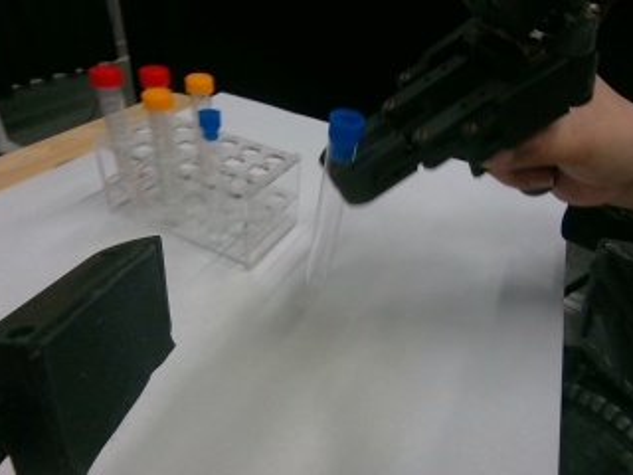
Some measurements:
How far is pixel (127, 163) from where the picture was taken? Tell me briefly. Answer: Depth: 37 centimeters.
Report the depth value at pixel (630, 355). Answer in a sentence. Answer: It's about 7 centimeters away.
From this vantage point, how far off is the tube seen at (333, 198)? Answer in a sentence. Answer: I'd say 23 centimeters.
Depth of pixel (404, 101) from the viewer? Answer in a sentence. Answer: Its depth is about 23 centimeters.
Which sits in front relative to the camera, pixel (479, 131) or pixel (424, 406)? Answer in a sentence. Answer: Pixel (479, 131) is in front.
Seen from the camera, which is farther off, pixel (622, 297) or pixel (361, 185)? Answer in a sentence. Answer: The more distant is pixel (361, 185).
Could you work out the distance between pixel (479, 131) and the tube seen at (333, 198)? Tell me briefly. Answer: Approximately 8 centimeters.
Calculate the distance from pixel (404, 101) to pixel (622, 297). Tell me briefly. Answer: Somewhere around 18 centimeters.
